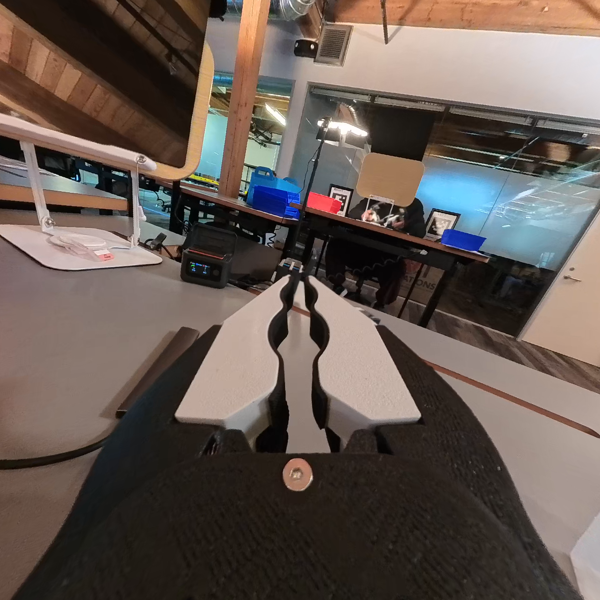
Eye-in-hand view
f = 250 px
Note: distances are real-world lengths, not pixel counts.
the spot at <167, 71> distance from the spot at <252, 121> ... 443.2 centimetres
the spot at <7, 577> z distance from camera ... 10.2 centimetres
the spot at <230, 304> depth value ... 38.6 centimetres
